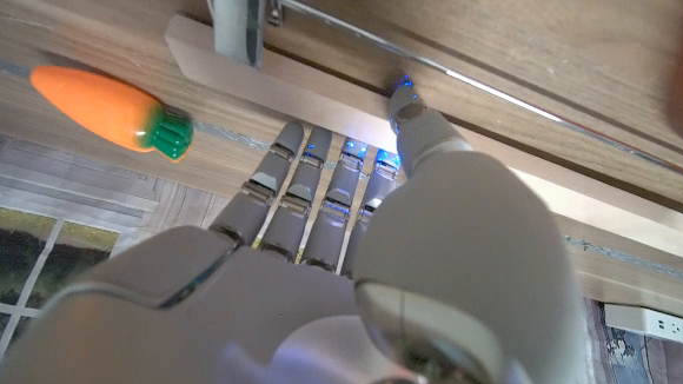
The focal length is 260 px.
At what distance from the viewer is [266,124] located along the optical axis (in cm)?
19.8

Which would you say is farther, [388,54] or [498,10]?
[388,54]

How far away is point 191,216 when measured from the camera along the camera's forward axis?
445 mm

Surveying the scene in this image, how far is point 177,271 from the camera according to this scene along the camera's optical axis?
0.059m

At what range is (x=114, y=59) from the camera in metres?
0.167

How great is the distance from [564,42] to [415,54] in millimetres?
52

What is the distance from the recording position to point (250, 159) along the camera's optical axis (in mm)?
270

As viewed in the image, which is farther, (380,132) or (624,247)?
(624,247)

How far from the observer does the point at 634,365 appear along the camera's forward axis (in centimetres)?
55.3

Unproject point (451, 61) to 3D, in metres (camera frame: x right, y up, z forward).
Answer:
(0.047, 0.051, 0.113)

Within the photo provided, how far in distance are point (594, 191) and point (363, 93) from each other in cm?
14.4

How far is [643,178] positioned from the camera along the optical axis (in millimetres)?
153

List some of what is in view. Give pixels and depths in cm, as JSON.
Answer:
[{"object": "bar", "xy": [622, 211], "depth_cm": 15.3}]

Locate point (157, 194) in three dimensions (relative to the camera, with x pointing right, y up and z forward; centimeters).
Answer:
(-31.0, -0.5, 44.4)

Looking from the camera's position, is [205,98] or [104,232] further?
[104,232]

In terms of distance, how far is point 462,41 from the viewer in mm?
104

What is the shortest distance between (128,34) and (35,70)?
8.5cm

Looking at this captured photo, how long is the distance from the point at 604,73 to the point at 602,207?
0.295 ft
